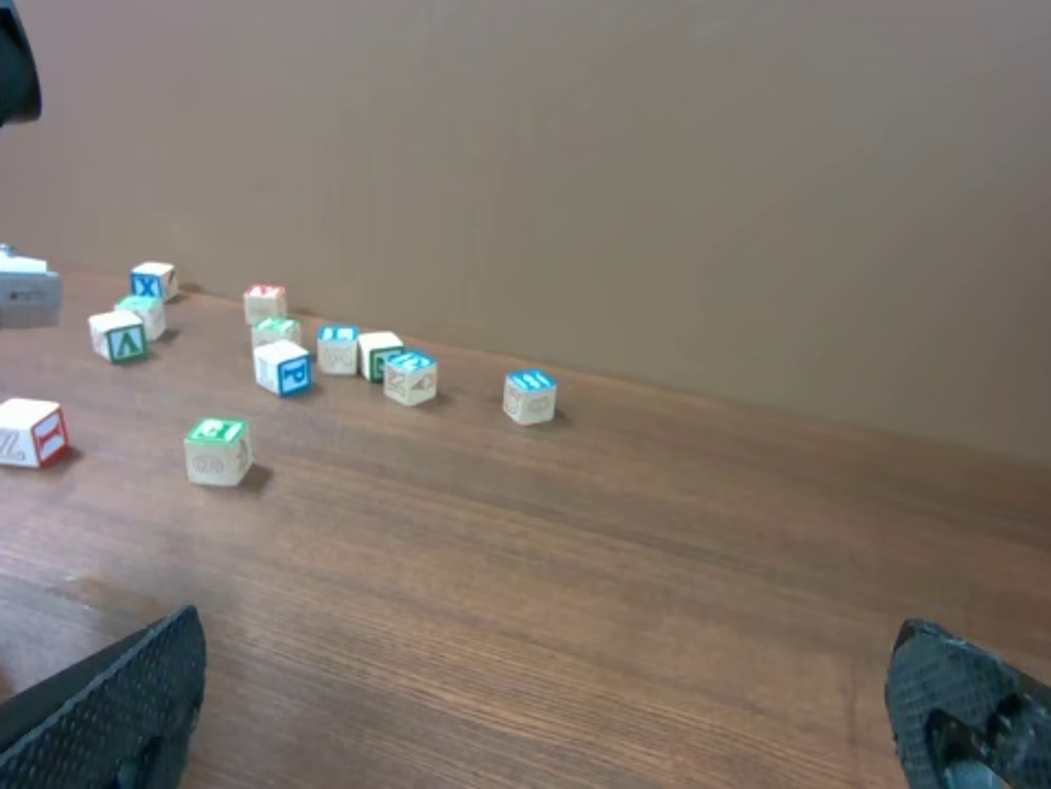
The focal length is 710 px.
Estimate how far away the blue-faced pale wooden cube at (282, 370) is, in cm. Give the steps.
Physical size ≈ 4.0 cm
Edge pixels: (279, 343), (286, 395)
Size in the image = √((286 − 279)² + (395 − 343)²) = 52 px
Depth = focal length × physical size / size in the image = 710 × 4.0 / 52 = 54.6 cm
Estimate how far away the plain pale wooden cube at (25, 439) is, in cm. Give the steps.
Physical size ≈ 4.0 cm
Edge pixels: (25, 399), (25, 465)
Size in the image = 465 − 399 = 66 px
Depth = focal length × physical size / size in the image = 710 × 4.0 / 66 = 43.0 cm
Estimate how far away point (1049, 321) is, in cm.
53.7
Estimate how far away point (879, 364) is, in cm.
58.5
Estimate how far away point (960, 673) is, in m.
0.08
